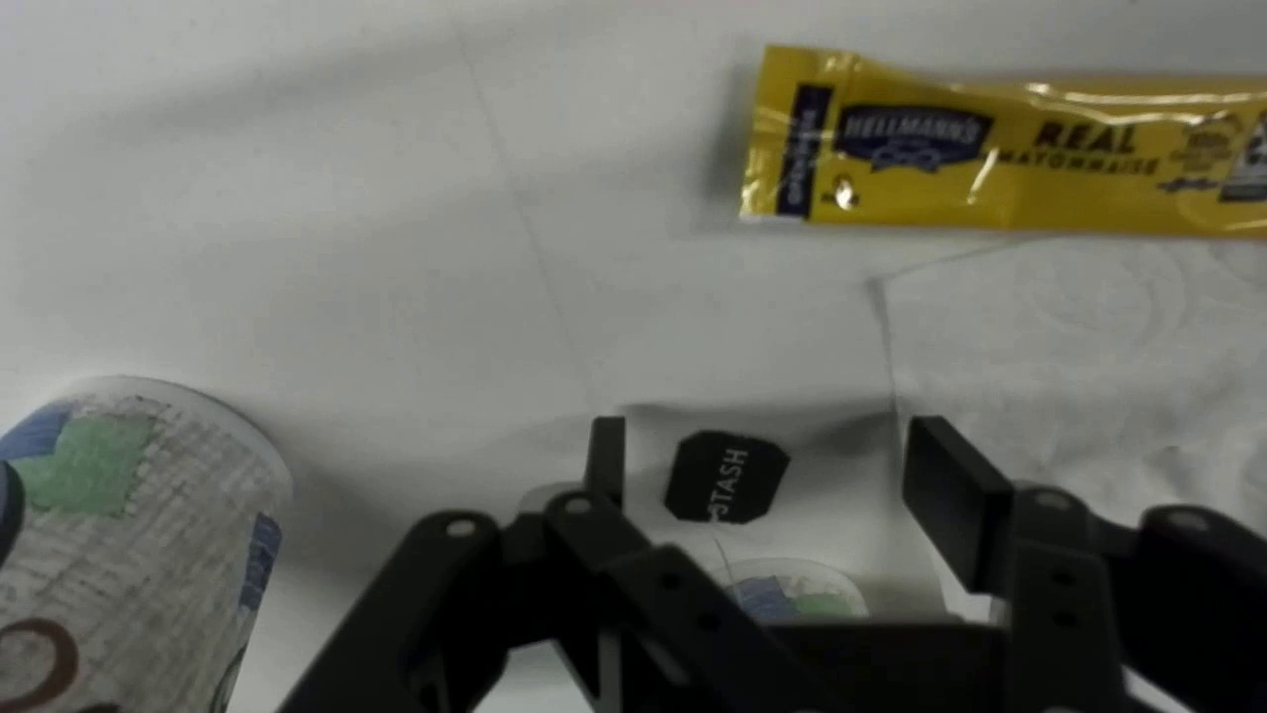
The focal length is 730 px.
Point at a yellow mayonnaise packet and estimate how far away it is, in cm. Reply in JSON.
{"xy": [1128, 154], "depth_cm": 12.5}
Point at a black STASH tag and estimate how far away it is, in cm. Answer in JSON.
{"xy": [728, 466], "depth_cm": 18.7}
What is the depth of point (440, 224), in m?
0.143
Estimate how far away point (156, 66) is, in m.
0.123
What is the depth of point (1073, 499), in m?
0.123
